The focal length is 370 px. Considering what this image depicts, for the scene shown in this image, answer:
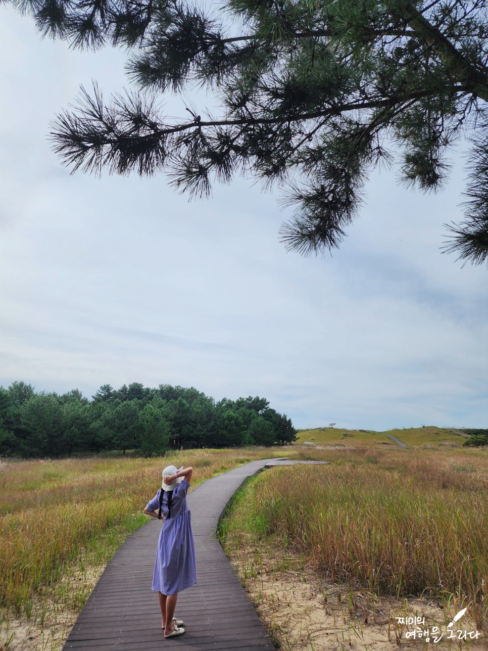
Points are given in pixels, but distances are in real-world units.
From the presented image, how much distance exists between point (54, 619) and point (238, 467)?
1583 cm

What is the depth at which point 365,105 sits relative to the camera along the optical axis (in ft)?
17.1

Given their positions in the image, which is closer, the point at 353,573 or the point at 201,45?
the point at 353,573

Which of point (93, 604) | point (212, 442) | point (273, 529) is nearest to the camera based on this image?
point (93, 604)

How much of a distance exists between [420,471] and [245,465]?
9658 mm

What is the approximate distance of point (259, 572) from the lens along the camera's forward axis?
493 centimetres

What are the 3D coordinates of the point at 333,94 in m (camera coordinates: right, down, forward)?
(1.22, -3.16, 5.08)

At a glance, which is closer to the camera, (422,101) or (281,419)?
(422,101)

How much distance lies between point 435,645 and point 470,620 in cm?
43

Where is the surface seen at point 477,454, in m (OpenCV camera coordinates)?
(16.26, 9.00, 25.95)

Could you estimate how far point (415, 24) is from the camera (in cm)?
423

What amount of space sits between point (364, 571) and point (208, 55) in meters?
7.36

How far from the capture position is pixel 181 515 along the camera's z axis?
369 cm

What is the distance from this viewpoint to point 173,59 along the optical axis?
18.9ft

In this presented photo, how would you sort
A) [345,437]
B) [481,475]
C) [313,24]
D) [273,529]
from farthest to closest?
[345,437] → [481,475] → [273,529] → [313,24]

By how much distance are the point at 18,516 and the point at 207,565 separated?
4.50 m

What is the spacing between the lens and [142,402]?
203ft

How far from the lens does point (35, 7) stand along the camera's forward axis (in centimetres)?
632

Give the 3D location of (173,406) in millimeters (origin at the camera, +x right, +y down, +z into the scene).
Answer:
(-9696, 11076, 50844)

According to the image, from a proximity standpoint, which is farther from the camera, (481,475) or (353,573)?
(481,475)

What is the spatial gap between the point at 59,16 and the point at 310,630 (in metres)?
9.43

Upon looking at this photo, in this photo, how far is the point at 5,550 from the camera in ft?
16.5

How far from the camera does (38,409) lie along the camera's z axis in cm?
3728
